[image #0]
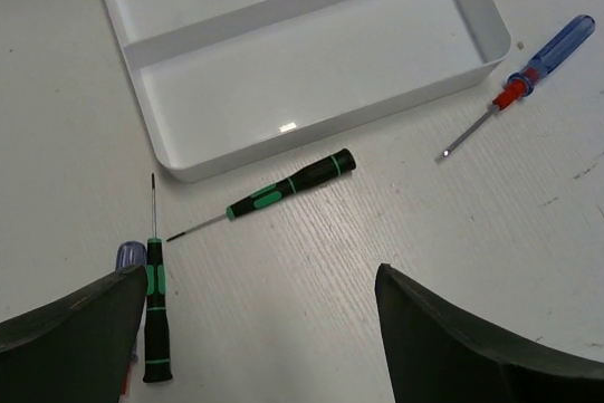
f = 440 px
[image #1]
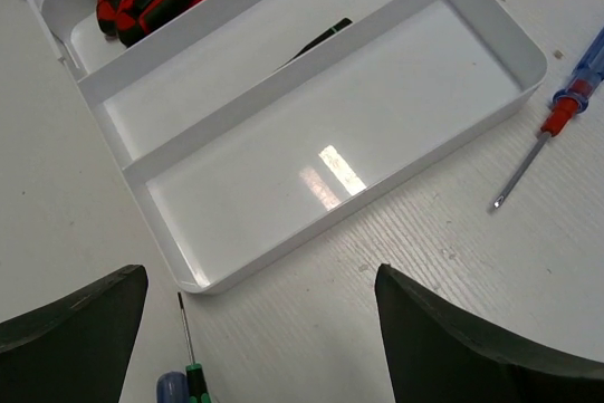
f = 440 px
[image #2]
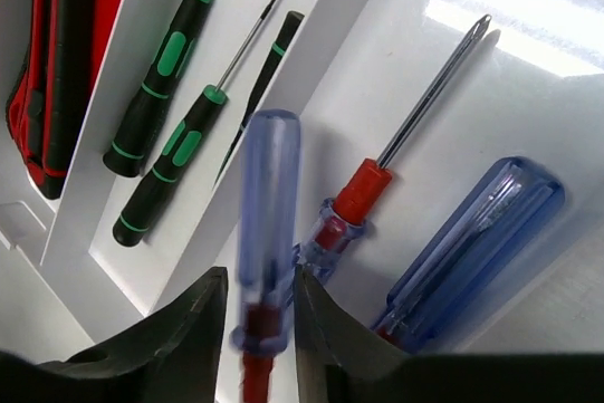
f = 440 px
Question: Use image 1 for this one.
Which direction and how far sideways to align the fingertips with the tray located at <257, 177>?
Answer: left by 1.0 cm

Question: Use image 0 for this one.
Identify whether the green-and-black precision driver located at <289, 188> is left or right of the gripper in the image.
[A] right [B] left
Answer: [A]

